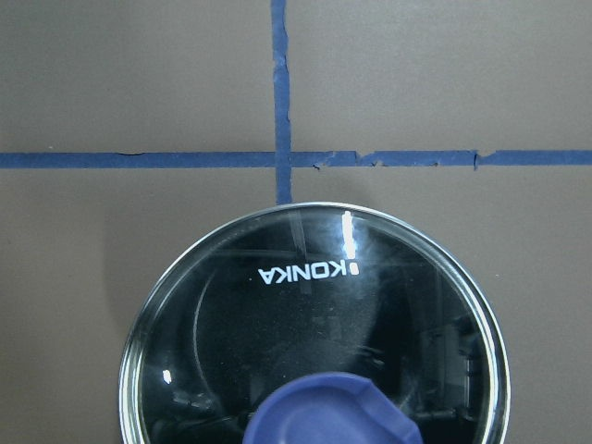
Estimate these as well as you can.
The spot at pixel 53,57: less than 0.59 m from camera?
yes

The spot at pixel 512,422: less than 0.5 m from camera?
yes

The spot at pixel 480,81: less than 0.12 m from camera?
no

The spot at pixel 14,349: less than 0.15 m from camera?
no

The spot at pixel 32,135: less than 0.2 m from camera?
no

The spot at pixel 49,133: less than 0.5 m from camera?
yes

